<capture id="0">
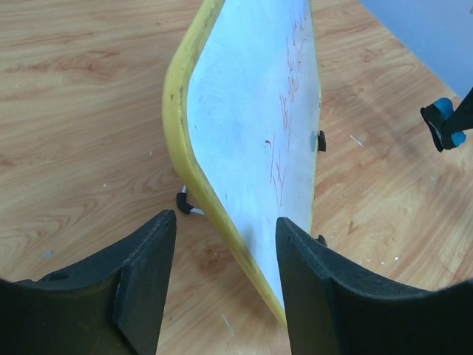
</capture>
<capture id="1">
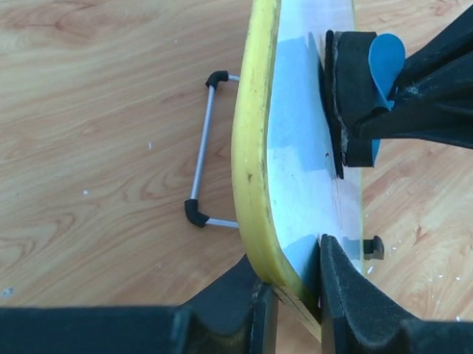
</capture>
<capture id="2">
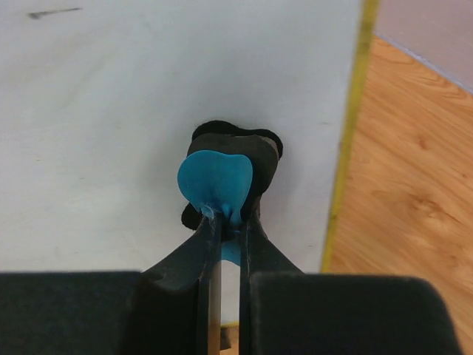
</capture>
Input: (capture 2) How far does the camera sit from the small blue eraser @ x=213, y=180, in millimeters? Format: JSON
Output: {"answer_mm": 115}
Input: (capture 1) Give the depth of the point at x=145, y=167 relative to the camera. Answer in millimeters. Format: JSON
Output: {"answer_mm": 341}
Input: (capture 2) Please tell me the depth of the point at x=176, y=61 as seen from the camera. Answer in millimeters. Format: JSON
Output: {"answer_mm": 120}
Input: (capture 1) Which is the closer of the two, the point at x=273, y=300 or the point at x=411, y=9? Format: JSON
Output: {"answer": "point at x=273, y=300"}
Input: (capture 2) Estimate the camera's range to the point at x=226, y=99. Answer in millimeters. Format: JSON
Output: {"answer_mm": 132}
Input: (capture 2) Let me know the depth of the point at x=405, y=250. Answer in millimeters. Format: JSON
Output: {"answer_mm": 304}
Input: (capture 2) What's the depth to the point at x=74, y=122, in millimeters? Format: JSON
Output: {"answer_mm": 129}
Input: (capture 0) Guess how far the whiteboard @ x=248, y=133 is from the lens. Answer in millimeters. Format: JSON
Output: {"answer_mm": 150}
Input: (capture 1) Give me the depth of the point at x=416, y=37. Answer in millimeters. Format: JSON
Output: {"answer_mm": 553}
